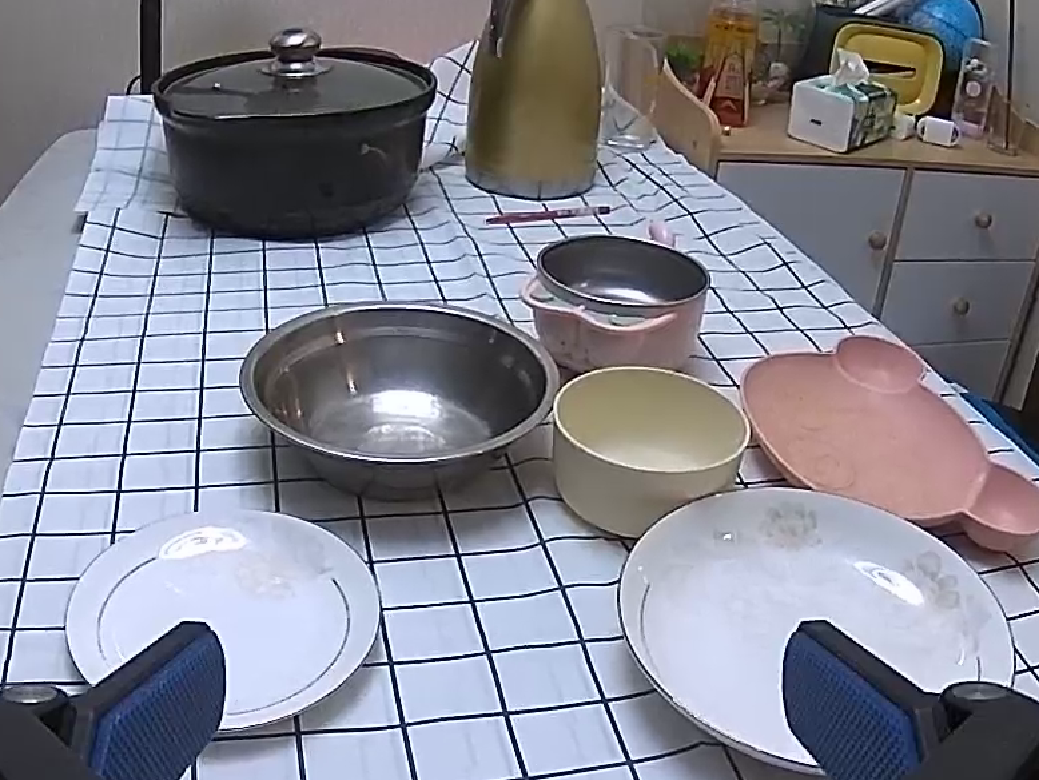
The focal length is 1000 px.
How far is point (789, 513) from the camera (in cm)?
53.2
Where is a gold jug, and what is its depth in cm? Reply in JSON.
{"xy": [533, 68], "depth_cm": 94.2}
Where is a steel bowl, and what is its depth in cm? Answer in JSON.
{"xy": [399, 396], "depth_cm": 64.6}
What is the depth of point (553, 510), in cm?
56.5
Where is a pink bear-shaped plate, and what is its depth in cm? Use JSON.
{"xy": [884, 436], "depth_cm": 64.5}
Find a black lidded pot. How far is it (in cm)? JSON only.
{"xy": [293, 148], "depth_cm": 80.8}
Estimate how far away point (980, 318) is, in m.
1.351
